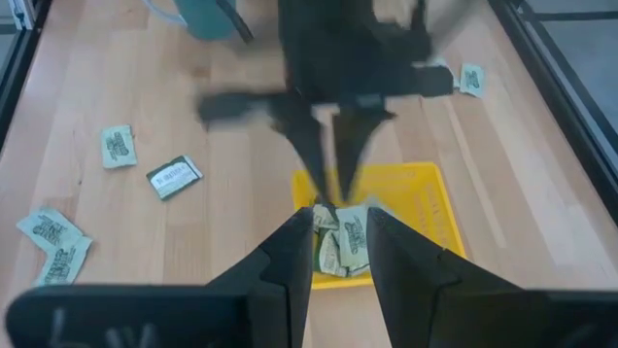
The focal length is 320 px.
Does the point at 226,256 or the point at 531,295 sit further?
the point at 226,256

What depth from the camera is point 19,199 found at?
1.089ft

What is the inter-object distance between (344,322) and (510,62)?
18.27 inches

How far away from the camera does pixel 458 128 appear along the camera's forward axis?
1.384 ft

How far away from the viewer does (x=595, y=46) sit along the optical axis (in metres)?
1.847

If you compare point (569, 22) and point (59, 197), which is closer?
point (59, 197)

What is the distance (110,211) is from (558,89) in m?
0.608

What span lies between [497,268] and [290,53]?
319 millimetres

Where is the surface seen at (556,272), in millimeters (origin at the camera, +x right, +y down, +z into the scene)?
(274, 109, 345)

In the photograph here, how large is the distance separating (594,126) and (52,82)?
28.36 inches

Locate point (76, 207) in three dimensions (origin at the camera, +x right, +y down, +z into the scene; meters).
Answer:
(-0.251, 0.036, 0.335)

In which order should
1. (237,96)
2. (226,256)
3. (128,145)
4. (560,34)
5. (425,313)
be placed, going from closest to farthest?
(425,313) → (237,96) → (226,256) → (128,145) → (560,34)

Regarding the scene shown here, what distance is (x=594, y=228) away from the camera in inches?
14.67

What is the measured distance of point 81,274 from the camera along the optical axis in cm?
30.8

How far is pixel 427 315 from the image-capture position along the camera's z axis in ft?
0.209

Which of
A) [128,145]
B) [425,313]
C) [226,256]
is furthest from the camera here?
[128,145]

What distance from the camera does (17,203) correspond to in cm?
33.0

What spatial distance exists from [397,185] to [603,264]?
25.3 cm

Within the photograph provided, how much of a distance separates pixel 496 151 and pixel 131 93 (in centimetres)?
48.3

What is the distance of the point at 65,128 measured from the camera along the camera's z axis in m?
0.375

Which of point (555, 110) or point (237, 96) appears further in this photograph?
point (555, 110)

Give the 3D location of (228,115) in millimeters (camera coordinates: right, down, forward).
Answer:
(-47, -35, 186)

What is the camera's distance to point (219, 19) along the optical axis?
1.427ft
